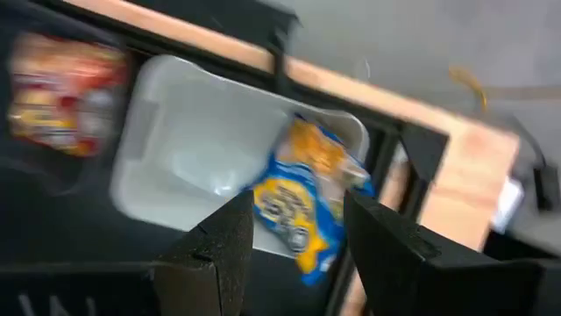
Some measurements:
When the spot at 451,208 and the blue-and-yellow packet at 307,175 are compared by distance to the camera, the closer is the blue-and-yellow packet at 307,175.
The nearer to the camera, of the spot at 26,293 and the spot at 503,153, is the spot at 26,293.
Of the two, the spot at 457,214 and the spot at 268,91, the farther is the spot at 457,214.
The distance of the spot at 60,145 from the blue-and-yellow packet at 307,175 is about 22.7 cm.
